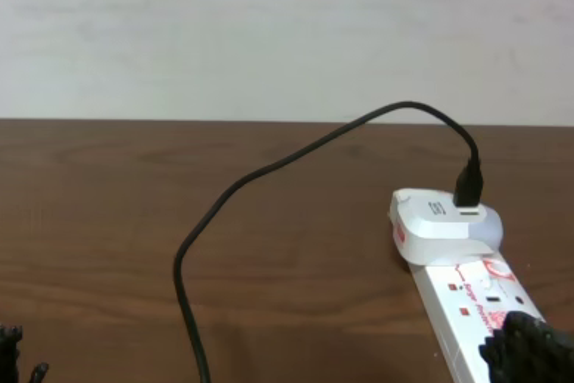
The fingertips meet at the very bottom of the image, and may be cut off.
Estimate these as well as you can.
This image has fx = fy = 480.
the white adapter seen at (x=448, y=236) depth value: 32.0 cm
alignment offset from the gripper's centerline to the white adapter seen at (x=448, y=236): 13.7 cm to the right / 9.0 cm down
